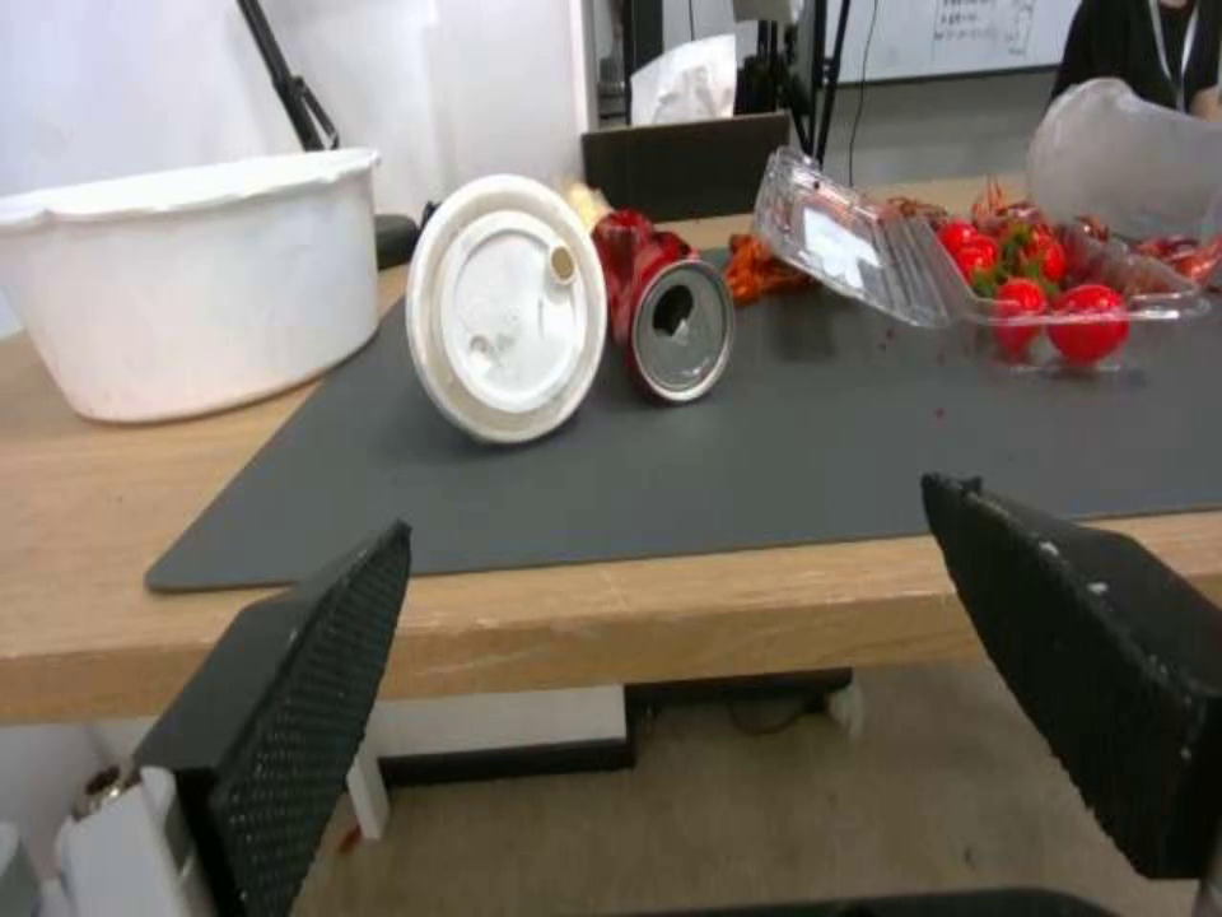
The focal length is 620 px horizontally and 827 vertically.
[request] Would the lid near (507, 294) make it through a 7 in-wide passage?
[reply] yes
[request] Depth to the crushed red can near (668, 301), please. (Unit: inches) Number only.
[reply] 11.8
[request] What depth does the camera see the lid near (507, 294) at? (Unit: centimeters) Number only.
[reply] 26.6
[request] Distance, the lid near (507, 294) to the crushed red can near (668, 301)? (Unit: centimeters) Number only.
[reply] 8.1
